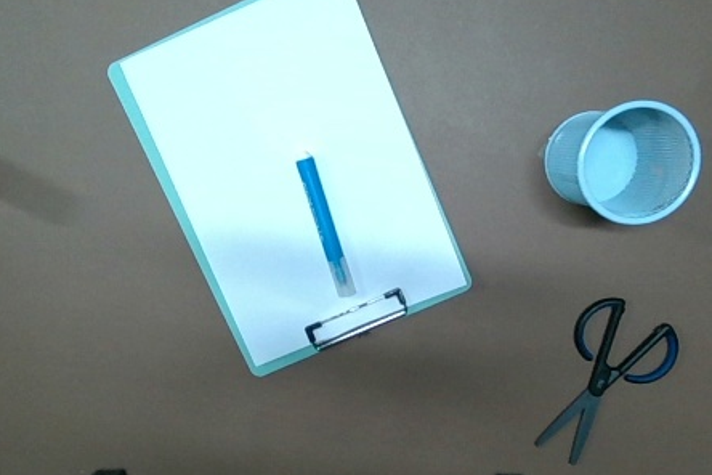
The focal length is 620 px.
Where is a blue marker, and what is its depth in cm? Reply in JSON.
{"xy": [307, 166], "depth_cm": 53.9}
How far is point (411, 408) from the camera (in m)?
0.586
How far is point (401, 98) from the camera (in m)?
0.539
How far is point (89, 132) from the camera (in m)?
0.550
